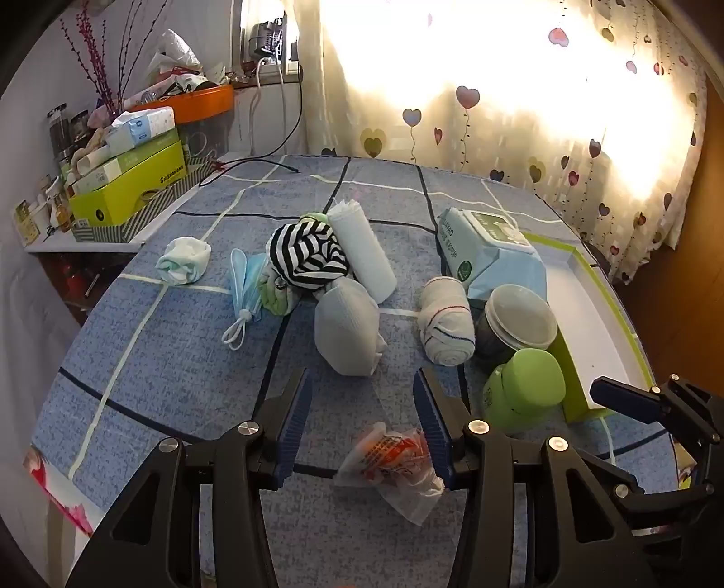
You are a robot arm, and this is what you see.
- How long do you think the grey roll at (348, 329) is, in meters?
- 0.079 meters
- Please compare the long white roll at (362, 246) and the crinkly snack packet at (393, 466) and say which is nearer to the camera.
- the crinkly snack packet
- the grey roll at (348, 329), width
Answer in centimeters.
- 5.2 centimeters
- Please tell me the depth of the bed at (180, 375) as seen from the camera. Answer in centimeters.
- 20.1 centimeters
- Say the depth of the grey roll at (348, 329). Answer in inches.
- 8.1 inches
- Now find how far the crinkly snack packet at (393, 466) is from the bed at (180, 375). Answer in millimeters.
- 188 millimeters
